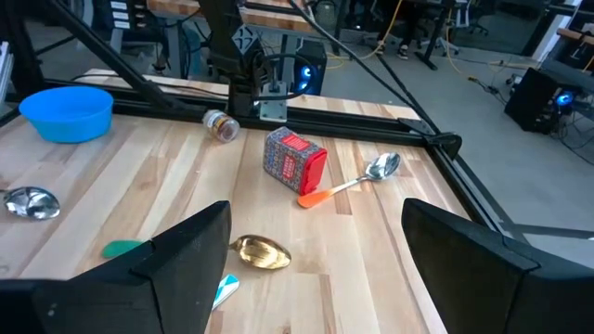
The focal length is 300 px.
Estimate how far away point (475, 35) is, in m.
4.825
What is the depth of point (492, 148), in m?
2.576
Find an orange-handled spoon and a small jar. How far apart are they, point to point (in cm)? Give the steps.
Orange-handled spoon: pixel (382, 167), depth: about 48.4 cm
Small jar: pixel (221, 125), depth: about 50.2 cm
Offset across the image: about 27.1 cm
Depth offset = 50.2 - 48.4 = 1.8 cm
Distance = sqrt(offset across the image^2 + depth offset^2) = sqrt(27.1^2 + 1.8^2) = 27.2 cm
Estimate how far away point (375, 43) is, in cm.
465.4
